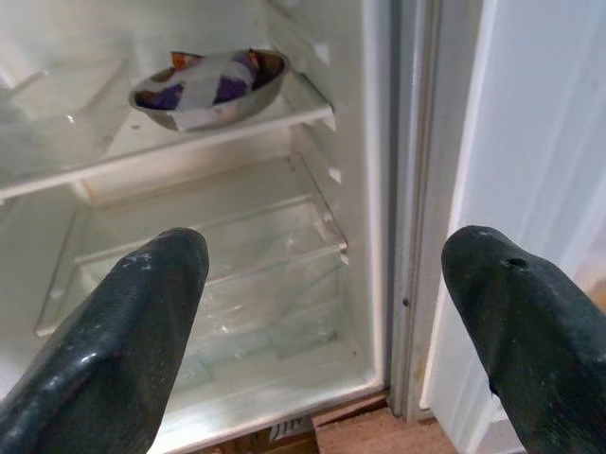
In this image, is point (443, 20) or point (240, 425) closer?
point (443, 20)

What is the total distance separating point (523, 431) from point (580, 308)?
27 millimetres

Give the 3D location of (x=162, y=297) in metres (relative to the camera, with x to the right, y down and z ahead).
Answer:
(-0.026, 0.013, 0.070)

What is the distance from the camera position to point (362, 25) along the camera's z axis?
25.8 centimetres

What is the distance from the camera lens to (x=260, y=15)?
21.51 inches

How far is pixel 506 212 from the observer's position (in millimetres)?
241

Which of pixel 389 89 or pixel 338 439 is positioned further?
pixel 338 439

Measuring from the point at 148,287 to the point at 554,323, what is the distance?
0.067 m

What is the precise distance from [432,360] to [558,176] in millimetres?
308

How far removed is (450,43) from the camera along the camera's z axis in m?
0.221

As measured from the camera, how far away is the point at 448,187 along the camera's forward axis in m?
0.278

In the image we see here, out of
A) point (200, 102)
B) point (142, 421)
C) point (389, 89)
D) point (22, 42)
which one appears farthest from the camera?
point (22, 42)

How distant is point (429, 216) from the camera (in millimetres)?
313

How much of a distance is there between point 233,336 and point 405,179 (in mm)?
387

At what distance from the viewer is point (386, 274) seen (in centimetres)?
41.1

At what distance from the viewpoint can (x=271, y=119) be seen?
0.373m

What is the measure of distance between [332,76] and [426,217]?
154 mm

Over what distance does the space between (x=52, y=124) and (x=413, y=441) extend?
0.617 metres

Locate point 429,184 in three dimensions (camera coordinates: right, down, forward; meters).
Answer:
(0.094, -0.033, 0.295)

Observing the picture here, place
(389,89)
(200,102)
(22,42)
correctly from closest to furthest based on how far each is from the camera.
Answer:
1. (389,89)
2. (200,102)
3. (22,42)

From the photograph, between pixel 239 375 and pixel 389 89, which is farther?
pixel 239 375

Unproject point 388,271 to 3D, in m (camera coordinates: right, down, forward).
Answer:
(0.087, 0.047, 0.408)

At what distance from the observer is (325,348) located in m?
0.645
